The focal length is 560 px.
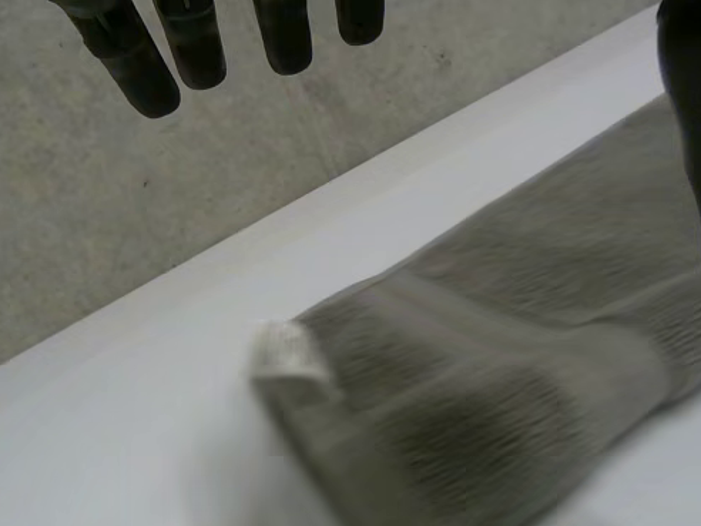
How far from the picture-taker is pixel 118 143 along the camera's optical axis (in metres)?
0.62

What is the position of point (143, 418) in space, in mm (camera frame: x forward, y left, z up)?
(342, 124, -93)

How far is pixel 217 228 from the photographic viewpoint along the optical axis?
2.227 ft

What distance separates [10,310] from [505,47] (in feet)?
2.34

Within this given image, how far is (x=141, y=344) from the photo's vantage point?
1.502 ft

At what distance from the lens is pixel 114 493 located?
0.28 meters

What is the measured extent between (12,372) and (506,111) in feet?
1.99

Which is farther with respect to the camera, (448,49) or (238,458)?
(448,49)

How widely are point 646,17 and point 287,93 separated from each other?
22.52 inches

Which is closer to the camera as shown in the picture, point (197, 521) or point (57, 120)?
point (197, 521)

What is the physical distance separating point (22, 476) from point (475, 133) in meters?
0.53

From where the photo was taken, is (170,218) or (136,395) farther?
(170,218)

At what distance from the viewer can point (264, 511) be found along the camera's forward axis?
0.755 ft

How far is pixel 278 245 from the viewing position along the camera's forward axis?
1.823 feet

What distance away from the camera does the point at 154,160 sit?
0.64m

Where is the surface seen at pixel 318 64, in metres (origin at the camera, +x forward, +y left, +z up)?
(0.692, 0.039, 0.246)

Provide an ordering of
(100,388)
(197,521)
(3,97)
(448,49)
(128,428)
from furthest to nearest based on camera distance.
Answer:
(448,49), (3,97), (100,388), (128,428), (197,521)

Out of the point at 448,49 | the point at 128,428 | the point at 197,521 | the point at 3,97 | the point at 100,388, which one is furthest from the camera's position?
the point at 448,49

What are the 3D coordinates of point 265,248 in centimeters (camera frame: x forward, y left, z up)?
(56.8, 8.5, 1.4)

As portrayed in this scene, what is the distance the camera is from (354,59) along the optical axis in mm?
709

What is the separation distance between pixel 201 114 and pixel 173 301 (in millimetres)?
234

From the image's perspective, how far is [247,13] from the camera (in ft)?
2.12

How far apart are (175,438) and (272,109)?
46.7cm
